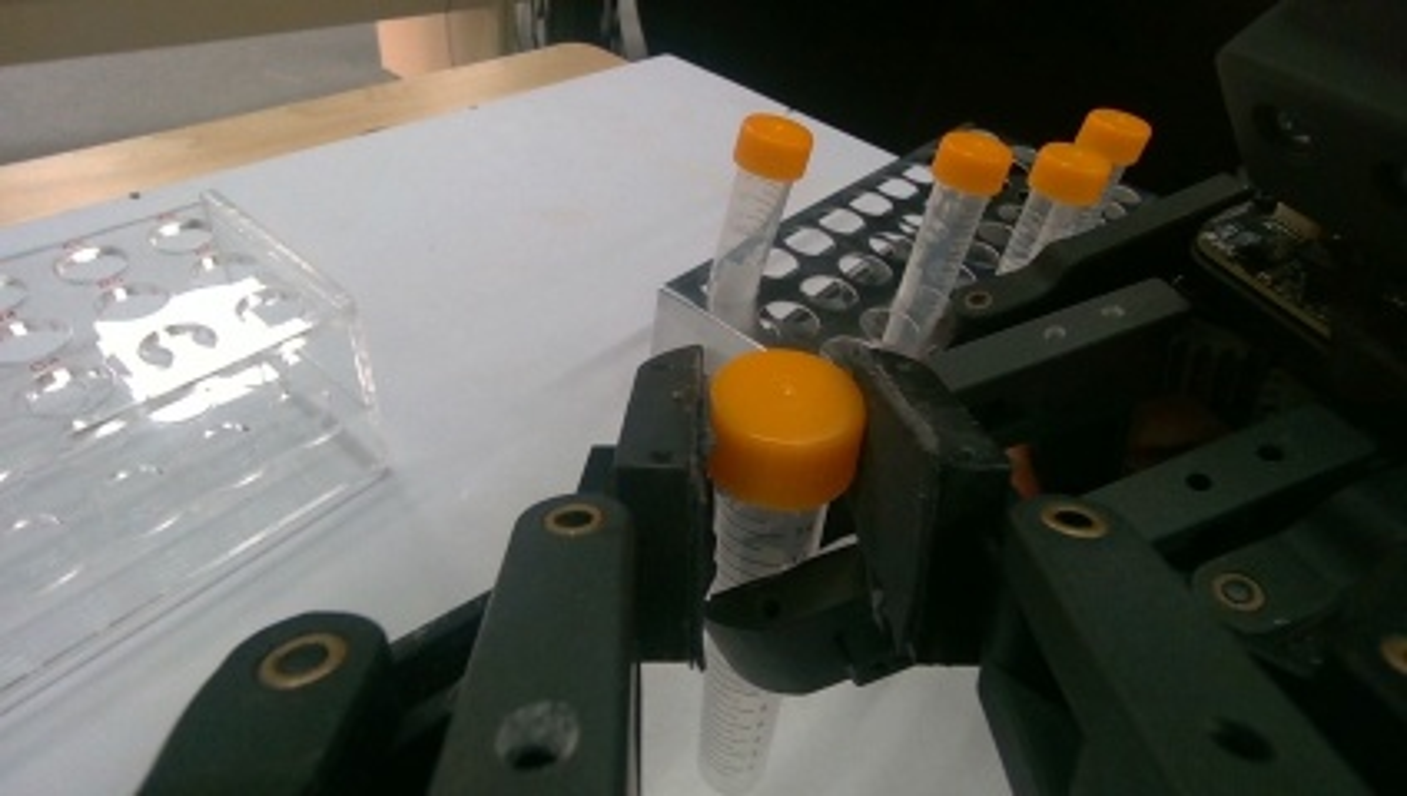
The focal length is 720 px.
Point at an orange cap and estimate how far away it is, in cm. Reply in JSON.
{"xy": [784, 399], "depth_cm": 9.6}
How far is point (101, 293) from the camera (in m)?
0.190
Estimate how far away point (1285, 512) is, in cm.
9.3
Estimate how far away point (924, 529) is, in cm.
7.6
